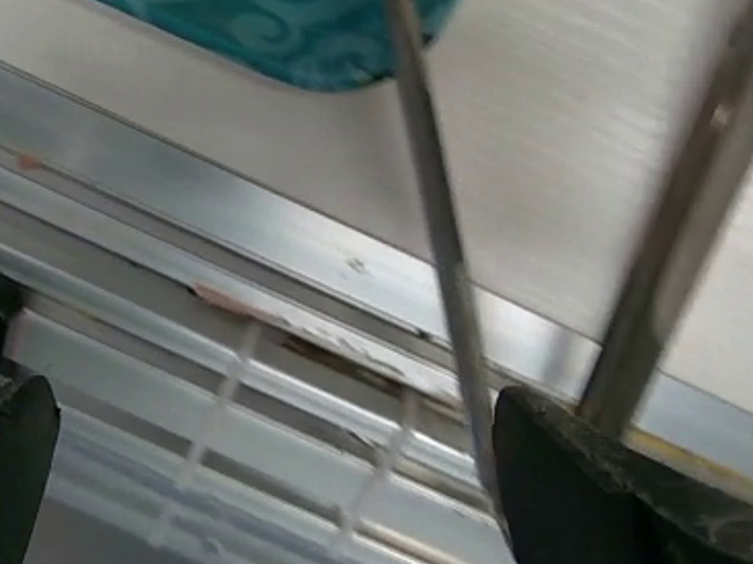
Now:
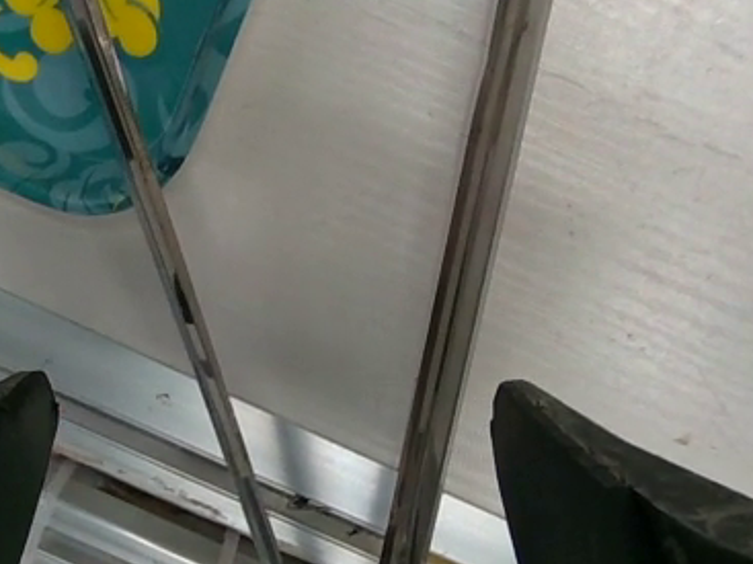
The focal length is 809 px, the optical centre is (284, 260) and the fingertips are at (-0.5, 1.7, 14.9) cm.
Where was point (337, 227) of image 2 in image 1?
[574, 104]
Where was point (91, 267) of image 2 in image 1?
[314, 141]
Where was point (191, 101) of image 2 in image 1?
out of view
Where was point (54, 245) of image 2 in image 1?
[279, 118]
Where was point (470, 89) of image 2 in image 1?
out of view
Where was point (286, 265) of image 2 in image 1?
[514, 141]
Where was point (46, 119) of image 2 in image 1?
out of view
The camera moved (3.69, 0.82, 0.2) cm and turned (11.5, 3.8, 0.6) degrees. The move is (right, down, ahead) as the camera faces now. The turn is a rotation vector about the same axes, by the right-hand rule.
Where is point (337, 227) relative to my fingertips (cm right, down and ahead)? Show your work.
In image 1: (574, 104)
Lens distortion: small
With the camera's turn undone = (574, 104) rotated by (-11.5, -3.8, -0.6) degrees = (509, 267)
Shift in x = 509 − 337 = 172 px
Pixels from centre = 509 − 284 = 225 px
Depth = (focal length × move right − pixels from centre × move ahead) / shift = (809 × 3.69 − 225 × 0.2) / 172 = (2985.21 − 45) / 172 = 2940.21 / 172 = 17.1 cm
Right of the camera = (x − centre x) × depth / focal length = (337 − 284) × 17.1 / 809 = 1.1 cm
Down from the camera = (y − centre y) × depth / focal length = (227 − 260) × 17.1 / 809 = -0.7 cm
Offset = (right, down, depth) − fingertips = (1.1, -0.7, 17.1) − (-0.5, 1.7, 14.9) = (1.6, -2.4, 2.2) cm
Would the fingertips close on that exact spot? no
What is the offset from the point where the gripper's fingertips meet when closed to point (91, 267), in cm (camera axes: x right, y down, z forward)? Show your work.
In image 1: (314, 141)
Lens distortion: small
With the camera's turn undone = (314, 141) rotated by (-11.5, -3.8, -0.6) degrees = (260, 304)
Shift in x = 260 − 91 = 169 px
Pixels from centre = 260 − 284 = -24 px
Depth = (focal length × move right − pixels from centre × move ahead) / shift = (809 × 3.69 − (-24) × 0.2) / 169 = (2985.21 − (-4.8)) / 169 = 2990.01 / 169 = 17.7 cm
Right of the camera = (x − centre x) × depth / focal length = (91 − 284) × 17.7 / 809 = -4.2 cm
Down from the camera = (y − centre y) × depth / focal length = (267 − 260) × 17.7 / 809 = 0.2 cm
Offset = (right, down, depth) − fingertips = (-4.2, 0.2, 17.7) − (-0.5, 1.7, 14.9) = (-3.7, -1.5, 2.8) cm
Would the fingertips close on that exact spot? no
